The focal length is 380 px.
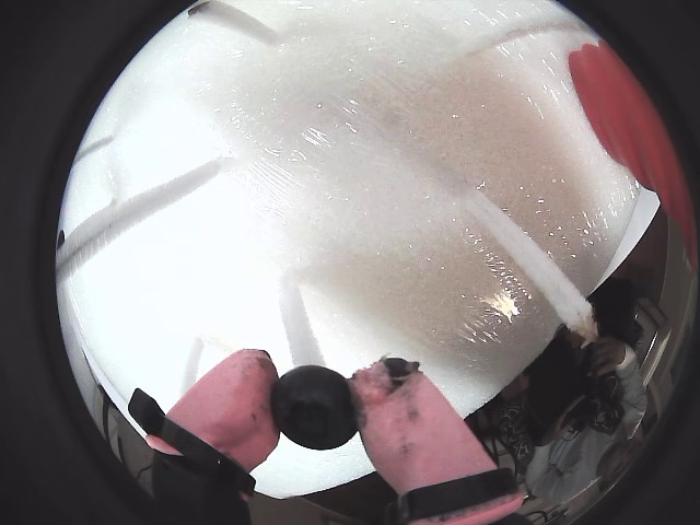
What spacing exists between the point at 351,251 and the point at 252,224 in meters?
0.044

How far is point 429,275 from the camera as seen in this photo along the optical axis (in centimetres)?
16.6

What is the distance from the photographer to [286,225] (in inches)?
6.39

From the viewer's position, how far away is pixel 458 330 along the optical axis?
0.164 meters

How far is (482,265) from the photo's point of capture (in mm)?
164

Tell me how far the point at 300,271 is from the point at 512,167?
0.100m

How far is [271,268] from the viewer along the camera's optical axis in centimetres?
16.2

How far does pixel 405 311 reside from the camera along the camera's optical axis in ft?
0.542

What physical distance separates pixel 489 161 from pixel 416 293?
0.064m

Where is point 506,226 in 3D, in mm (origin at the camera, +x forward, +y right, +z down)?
(162, 80, -26)

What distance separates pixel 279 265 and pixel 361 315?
0.042 meters

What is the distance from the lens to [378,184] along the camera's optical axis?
16.4 centimetres

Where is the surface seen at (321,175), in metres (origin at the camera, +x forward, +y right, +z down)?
(0.164, 0.001, -0.048)

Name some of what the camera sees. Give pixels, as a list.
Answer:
- sixth blueberry [314,408]

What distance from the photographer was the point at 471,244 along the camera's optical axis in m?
0.164
